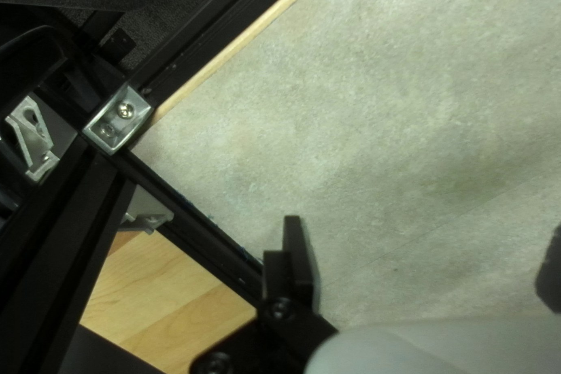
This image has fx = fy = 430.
* **physical length of the metal bracket at <124, 113> (m):** 0.03
